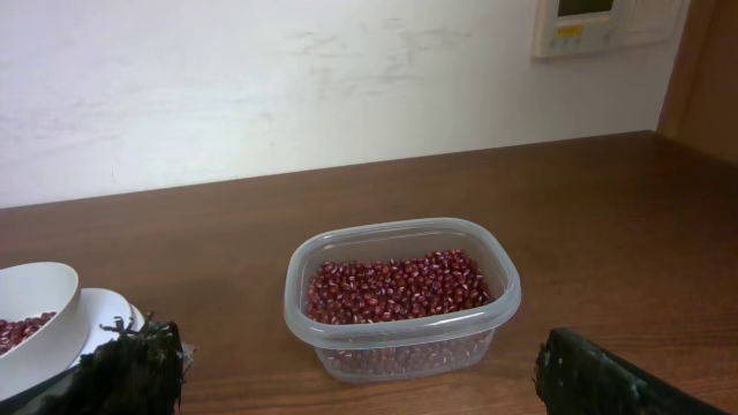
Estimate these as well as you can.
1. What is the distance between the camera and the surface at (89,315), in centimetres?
30.7 centimetres
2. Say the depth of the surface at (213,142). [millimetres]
590 millimetres
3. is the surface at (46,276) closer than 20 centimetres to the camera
nope
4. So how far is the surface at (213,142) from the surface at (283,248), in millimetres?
258 millimetres
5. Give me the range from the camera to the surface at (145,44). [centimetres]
51.7 centimetres
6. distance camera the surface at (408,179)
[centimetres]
56.2 centimetres
